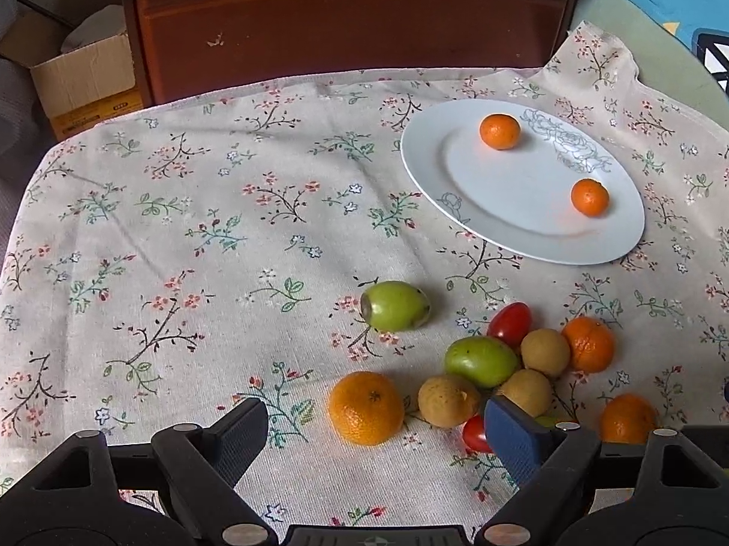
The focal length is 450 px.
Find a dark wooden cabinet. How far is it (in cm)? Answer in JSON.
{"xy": [347, 20], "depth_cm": 34.5}
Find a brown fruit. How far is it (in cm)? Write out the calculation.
Pixel: (448, 400)
Endpoints: (417, 407), (481, 394)
Span in the image = sqrt((481 - 417)**2 + (407 - 394)**2) = 65 px
True span ~ 3.0 cm
Distance from the camera = focal length * true span / span in the image = 450 * 3.0 / 65 = 20.8 cm
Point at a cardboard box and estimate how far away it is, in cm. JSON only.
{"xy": [78, 75], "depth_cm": 37.1}
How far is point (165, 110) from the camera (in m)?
0.344
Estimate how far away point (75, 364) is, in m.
0.207
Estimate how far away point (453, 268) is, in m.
0.274
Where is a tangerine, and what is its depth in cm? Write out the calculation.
Pixel: (364, 408)
Endpoints: (346, 376), (385, 441)
Span in the image = sqrt((385 - 346)**2 + (441 - 376)**2) = 76 px
True span ~ 3.4 cm
Distance from the camera = focal length * true span / span in the image = 450 * 3.4 / 76 = 20.1 cm
